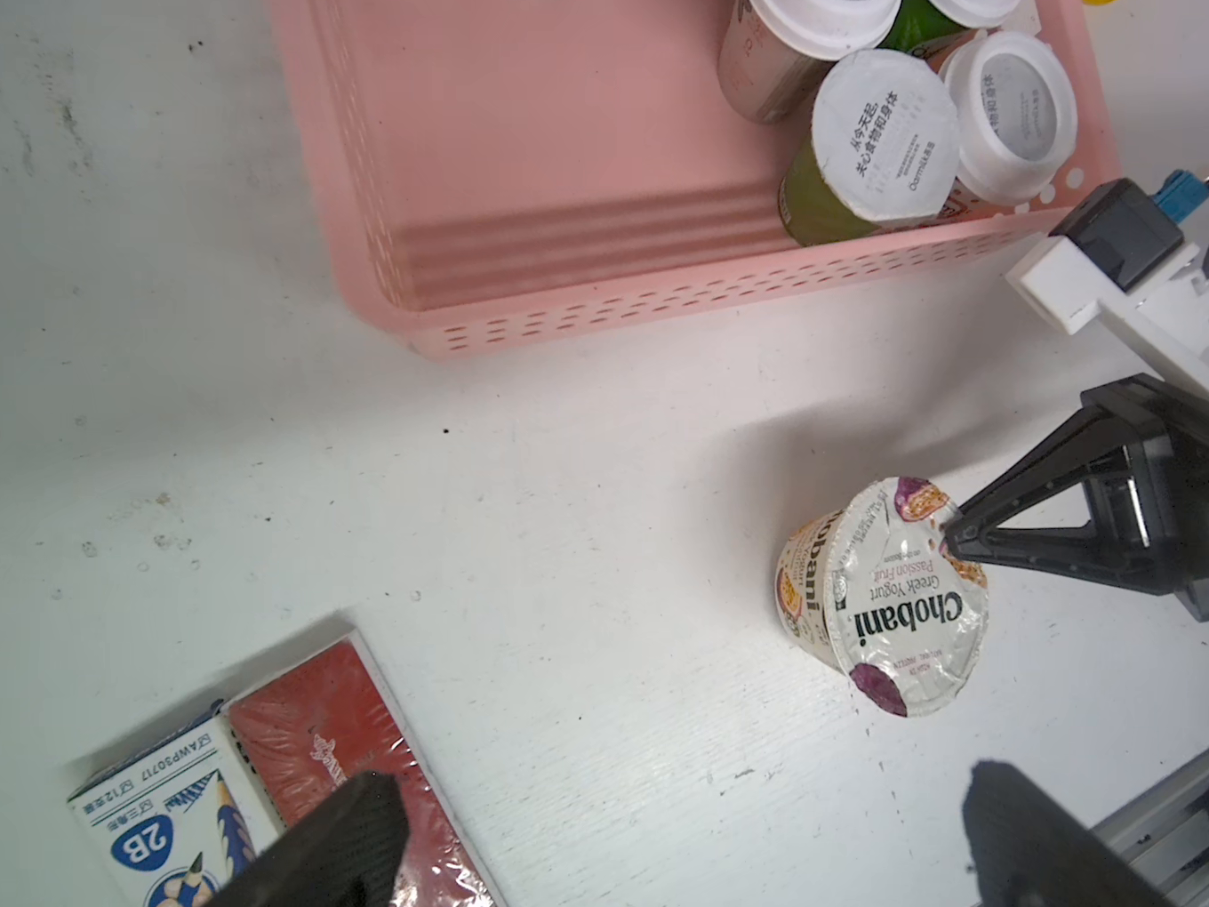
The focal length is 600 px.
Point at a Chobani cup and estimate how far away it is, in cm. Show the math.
Location: (885, 609)
Opposite edges: (835, 512), (951, 698)
Apparent size = √((951 - 835)² + (698 - 512)²) = 219 px
Real size ≈ 8.5 cm
Depth = focal length · real size / apparent size = 600 · 8.5 / 219 = 23.3 cm
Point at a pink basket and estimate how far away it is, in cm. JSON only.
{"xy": [541, 176], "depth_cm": 28.1}
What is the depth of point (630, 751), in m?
0.27
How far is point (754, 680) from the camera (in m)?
0.29
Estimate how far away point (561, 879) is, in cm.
26.1
